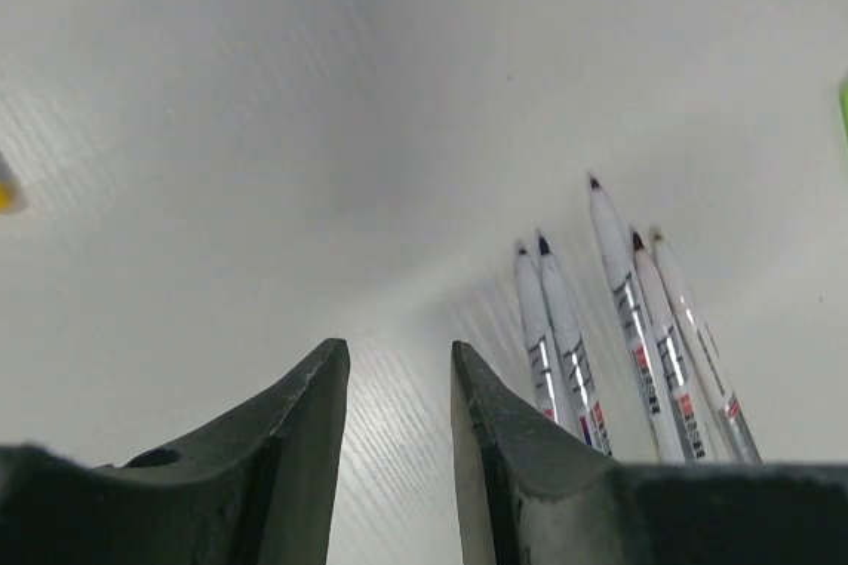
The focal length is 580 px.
Q: If the white pen seen at x=718, y=389 swapped spots with whatever lies at the centre of the frame, would the centre item head left or right?
A: right
Q: If this photo were flipped left to right, which half would the white pen seen at x=718, y=389 appear in, right or left?
A: left
